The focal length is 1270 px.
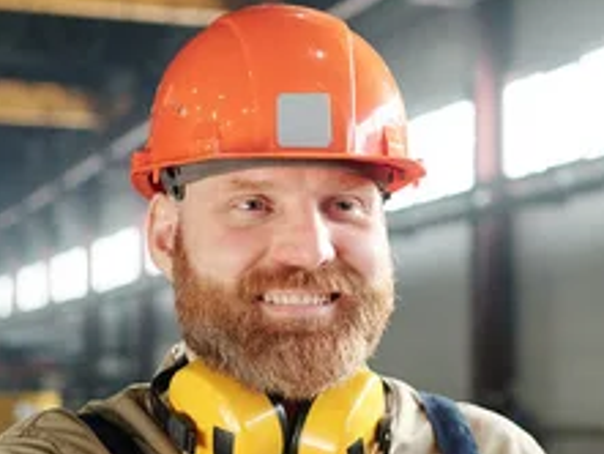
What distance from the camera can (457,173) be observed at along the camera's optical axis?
1008cm

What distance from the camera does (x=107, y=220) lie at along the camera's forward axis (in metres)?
20.4

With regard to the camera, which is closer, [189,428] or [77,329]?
[189,428]

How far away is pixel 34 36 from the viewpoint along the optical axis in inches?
639

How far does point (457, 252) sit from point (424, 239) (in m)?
0.63

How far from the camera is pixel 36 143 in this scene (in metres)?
22.3

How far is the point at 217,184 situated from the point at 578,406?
7063 mm

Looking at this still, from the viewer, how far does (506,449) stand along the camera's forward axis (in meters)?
2.03

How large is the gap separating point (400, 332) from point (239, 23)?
31.6 feet

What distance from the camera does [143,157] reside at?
223 cm

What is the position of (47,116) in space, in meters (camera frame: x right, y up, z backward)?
(-3.18, 1.38, -16.88)

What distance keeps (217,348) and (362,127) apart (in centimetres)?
43

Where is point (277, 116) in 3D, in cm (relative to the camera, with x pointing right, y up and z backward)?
(-4, 17, -204)

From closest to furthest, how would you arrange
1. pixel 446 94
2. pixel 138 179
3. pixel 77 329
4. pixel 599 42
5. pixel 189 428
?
pixel 189 428 < pixel 138 179 < pixel 599 42 < pixel 446 94 < pixel 77 329

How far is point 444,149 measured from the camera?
408 inches

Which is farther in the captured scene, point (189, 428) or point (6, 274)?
point (6, 274)

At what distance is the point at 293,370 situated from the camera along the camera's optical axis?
197 cm

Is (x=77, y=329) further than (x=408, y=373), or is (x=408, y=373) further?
(x=77, y=329)

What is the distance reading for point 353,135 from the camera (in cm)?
208

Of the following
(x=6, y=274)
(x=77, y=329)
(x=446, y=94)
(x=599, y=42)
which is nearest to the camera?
(x=599, y=42)

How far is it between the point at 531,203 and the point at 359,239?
23.3 feet

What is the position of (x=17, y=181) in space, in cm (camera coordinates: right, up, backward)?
(-512, 78, -2423)

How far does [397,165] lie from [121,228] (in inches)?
696
